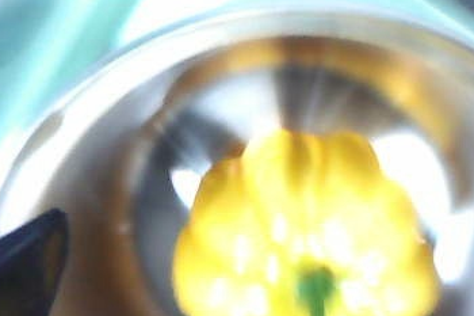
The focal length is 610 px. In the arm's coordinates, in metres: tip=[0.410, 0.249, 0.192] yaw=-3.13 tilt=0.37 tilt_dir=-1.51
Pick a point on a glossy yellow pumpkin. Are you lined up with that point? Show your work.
Glossy yellow pumpkin: at (308, 266)
Going straight down, the gripper lands at: (297, 184)
Error right in the picture ≈ 0.004 m
Error up in the picture ≈ -0.022 m
Picture right, in the arm's axes = (cos(yaw), sin(yaw)) = (cos(-3.13), sin(-3.13)) = (-1.000, -0.012)
Picture up, in the arm's axes = (-sin(yaw), cos(yaw)) = (0.012, -1.000)
Move = error right × picture right + error up × picture up = 0.004 × (-1.000, -0.012) + (-0.022) × (0.012, -1.000) = (-0.004, 0.022) m
New position = tip + move = (0.410, 0.249) + (-0.004, 0.022) = (0.406, 0.271) m
Length of the move = √((-0.004)² + 0.022²) = 0.022 m
Lined up (within 0.02 m)? 0.022 ≥ 0.02, so no
